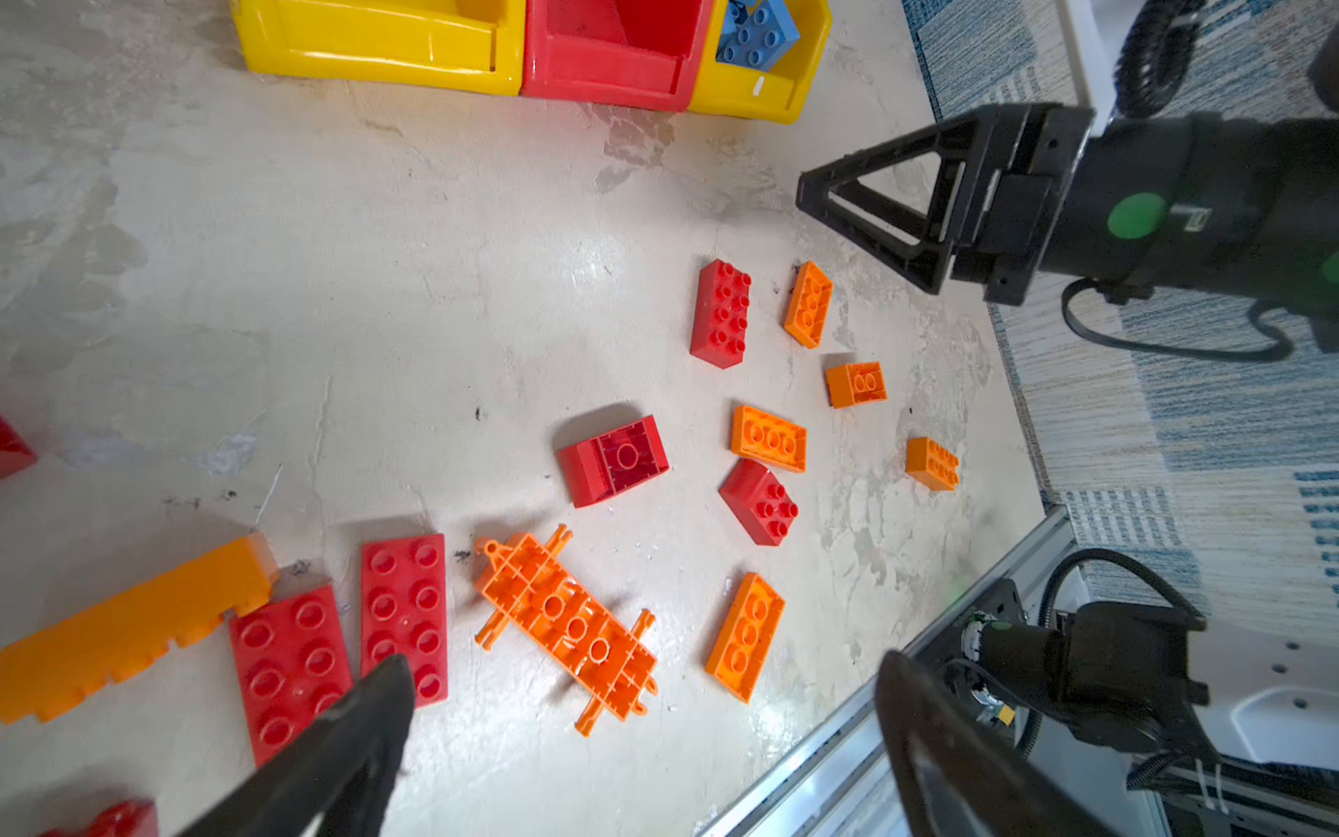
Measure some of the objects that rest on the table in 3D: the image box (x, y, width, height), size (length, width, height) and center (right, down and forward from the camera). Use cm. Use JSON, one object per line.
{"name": "orange toy brick", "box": [475, 525, 183, 212], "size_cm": [11.1, 5.6, 2.3], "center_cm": [-5.3, 9.5, 23.2]}
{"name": "red toy brick", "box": [557, 416, 113, 92], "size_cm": [5.4, 3.1, 2.2], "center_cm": [-3.2, 2.2, 26.1]}
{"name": "red toy brick", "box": [720, 458, 79, 88], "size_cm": [4.7, 3.2, 2.3], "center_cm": [5.8, 5.1, 31.6]}
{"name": "red toy brick", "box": [690, 259, 61, 110], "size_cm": [6.4, 3.2, 2.2], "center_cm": [3.4, -6.7, 32.4]}

